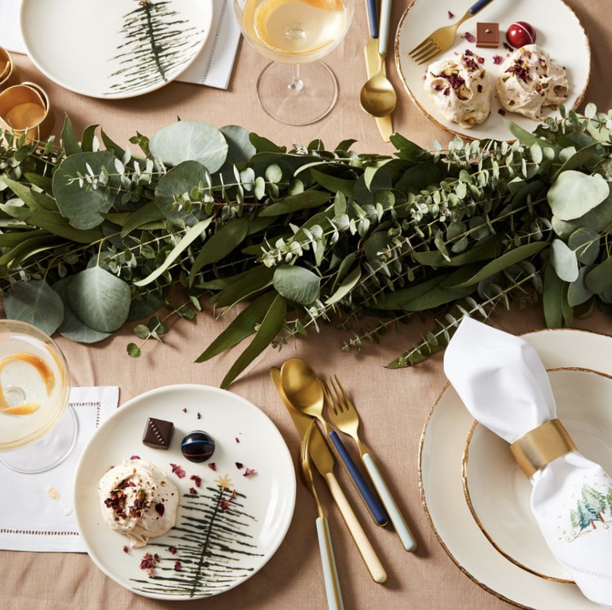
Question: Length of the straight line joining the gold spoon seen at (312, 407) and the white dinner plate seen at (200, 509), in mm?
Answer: 147

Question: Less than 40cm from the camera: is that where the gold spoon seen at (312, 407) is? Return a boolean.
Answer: False

